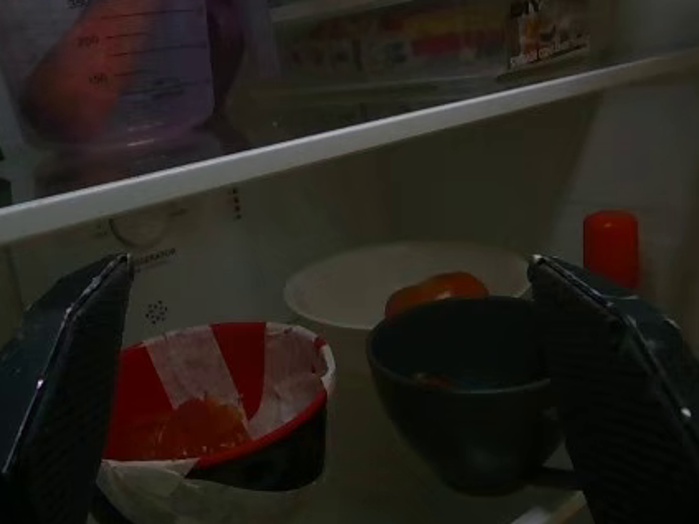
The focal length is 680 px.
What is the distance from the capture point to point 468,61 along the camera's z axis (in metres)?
0.34

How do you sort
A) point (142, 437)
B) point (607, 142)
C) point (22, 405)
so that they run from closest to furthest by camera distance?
point (22, 405)
point (142, 437)
point (607, 142)

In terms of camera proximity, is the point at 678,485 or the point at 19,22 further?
the point at 19,22

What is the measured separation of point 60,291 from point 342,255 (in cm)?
43.9

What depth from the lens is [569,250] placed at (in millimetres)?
469

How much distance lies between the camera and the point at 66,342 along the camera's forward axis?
77 mm

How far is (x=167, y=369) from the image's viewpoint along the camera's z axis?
0.35 meters

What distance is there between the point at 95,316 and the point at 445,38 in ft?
0.95

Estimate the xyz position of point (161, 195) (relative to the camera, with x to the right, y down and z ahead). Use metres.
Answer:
(-0.044, -0.015, 0.153)

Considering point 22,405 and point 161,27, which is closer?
point 22,405

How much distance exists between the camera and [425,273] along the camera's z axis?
1.691 ft

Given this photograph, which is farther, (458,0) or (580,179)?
(580,179)

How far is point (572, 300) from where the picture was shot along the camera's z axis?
0.09 meters

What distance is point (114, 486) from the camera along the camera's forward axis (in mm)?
240

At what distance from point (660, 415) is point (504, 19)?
11.70 inches

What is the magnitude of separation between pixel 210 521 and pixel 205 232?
0.29 metres

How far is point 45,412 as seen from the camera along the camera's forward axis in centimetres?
6.9

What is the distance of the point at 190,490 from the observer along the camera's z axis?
242mm

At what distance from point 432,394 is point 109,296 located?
8.30 inches

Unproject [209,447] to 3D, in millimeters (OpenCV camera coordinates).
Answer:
(-66, 85, 317)

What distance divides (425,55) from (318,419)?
194 mm

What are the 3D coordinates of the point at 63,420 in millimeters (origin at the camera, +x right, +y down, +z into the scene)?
(-32, 18, 74)

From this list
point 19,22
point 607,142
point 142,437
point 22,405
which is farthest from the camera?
point 607,142
